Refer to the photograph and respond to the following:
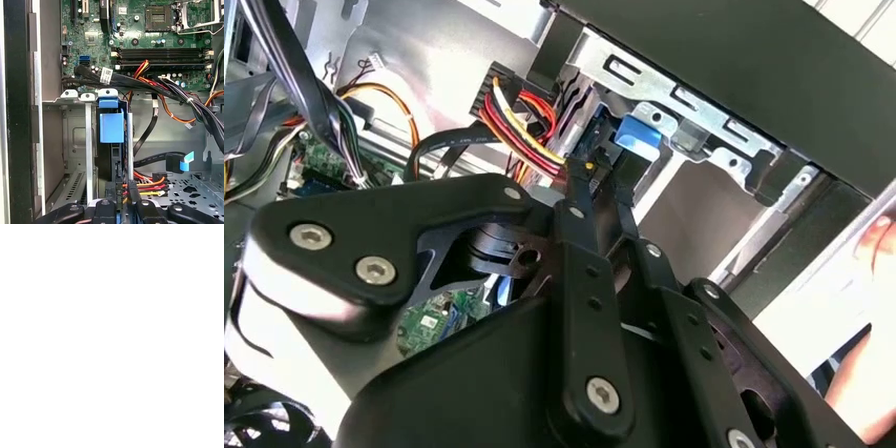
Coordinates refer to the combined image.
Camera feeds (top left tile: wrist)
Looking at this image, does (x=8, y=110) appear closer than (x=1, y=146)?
Yes

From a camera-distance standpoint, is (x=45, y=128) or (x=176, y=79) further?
(x=176, y=79)

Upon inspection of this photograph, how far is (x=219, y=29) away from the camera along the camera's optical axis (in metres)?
0.282

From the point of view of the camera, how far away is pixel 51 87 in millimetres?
248

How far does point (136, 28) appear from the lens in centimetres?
30.2

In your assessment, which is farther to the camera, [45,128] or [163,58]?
[163,58]

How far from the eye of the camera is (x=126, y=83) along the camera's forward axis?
0.769 ft

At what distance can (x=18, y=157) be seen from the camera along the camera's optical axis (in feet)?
0.483

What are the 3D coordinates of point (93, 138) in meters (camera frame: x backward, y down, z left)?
(-0.170, 0.024, 0.017)

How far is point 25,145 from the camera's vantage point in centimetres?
14.7

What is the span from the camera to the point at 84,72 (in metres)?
0.247

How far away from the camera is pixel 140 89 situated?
0.793 feet

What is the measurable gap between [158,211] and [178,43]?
272mm

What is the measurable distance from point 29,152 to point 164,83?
0.187m

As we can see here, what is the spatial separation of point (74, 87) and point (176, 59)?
0.555 ft

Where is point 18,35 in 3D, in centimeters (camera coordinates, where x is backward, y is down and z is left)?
(-14.5, -6.1, 7.4)

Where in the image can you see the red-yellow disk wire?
(150, 183)
